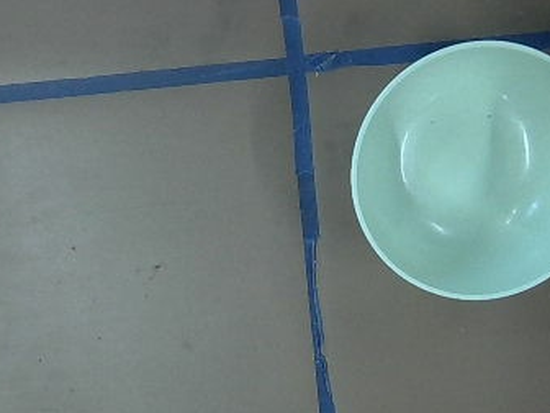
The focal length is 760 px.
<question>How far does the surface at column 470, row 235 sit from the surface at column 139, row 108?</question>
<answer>0.205 m.</answer>
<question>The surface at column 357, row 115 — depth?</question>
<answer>0.440 m.</answer>
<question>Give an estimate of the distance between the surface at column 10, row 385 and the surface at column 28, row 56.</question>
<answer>0.203 m.</answer>
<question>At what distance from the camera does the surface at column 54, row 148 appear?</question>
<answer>0.449 m.</answer>
